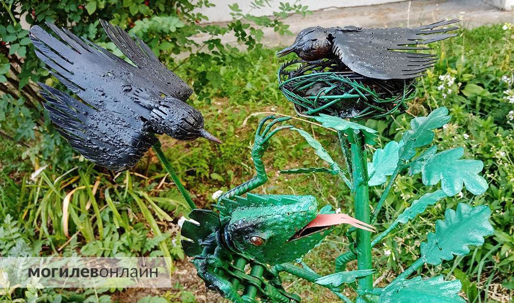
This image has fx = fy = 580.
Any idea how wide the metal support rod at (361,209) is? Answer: 2.0 cm
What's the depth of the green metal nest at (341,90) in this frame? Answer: 78.2 cm
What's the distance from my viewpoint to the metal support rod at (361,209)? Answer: 85.8 cm
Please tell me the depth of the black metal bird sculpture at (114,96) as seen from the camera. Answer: 78.9 cm
